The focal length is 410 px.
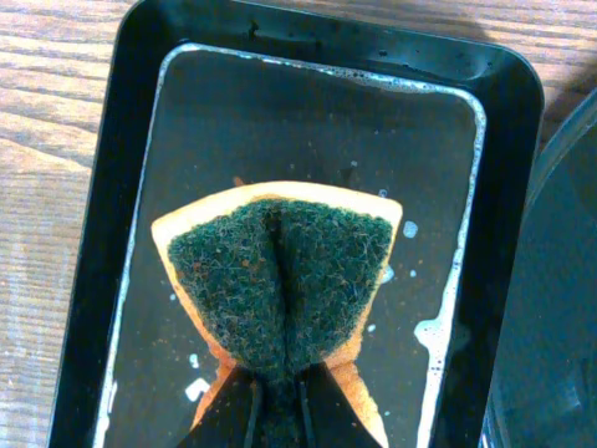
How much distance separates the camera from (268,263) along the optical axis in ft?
0.28

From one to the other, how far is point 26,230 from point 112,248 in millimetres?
58

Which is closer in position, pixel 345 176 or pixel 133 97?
pixel 133 97

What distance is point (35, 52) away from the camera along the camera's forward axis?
8.17 inches

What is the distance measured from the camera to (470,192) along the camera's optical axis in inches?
8.36

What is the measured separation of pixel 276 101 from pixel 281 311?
0.15 m

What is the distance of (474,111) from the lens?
8.36 inches

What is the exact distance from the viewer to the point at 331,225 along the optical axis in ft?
0.30

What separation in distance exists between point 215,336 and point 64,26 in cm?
21.0

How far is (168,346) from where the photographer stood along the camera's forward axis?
0.21 m

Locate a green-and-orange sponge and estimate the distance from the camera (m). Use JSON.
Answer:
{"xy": [282, 280], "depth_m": 0.088}

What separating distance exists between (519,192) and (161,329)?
184mm

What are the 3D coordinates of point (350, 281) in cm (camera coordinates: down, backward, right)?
(1.2, -8.8, 1.1)

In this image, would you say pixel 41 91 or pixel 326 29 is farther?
pixel 41 91

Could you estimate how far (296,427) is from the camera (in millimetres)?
77

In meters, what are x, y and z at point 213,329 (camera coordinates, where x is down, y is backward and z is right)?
(0.022, -0.082, -0.018)

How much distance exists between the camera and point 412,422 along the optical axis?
213 mm

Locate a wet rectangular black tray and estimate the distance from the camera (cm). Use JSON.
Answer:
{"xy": [115, 249], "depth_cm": 19.5}

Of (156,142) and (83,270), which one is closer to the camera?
(83,270)
